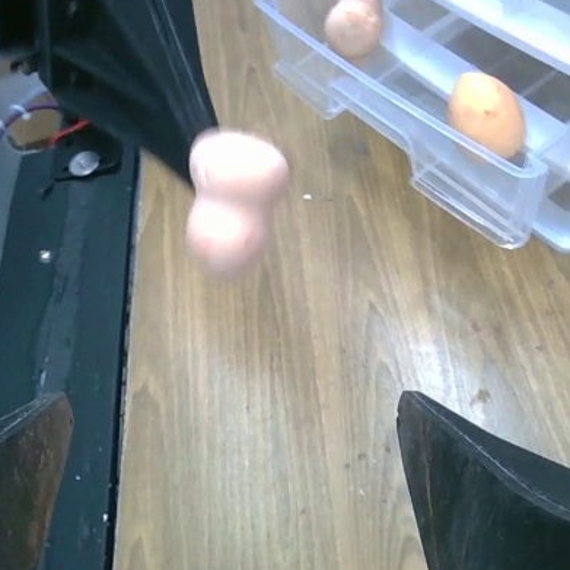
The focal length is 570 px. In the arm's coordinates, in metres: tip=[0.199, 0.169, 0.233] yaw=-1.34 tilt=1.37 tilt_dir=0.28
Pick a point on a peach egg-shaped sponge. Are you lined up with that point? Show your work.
Peach egg-shaped sponge: at (486, 111)
Going straight down, the gripper lands at: (333, 535)
Error right in the picture ≈ 0.111 m
Error up in the picture ≈ 0.198 m
Picture right, in the arm's axes = (cos(yaw), sin(yaw)) = (cos(-1.34), sin(-1.34)) = (0.229, -0.973)
Picture up, in the arm's axes = (-sin(yaw), cos(yaw)) = (0.973, 0.229)
Move = error right × picture right + error up × picture up = 0.111 × (0.229, -0.973) + 0.198 × (0.973, 0.229) = (0.218, -0.063) m
Goal = tip + move = (0.199, 0.169) + (0.218, -0.063) = (0.417, 0.106) m
Distance to move = √(0.218² + (-0.063)²) = 0.227 m
Lined up (within 0.02 m)? 0.227 ≥ 0.02, so no
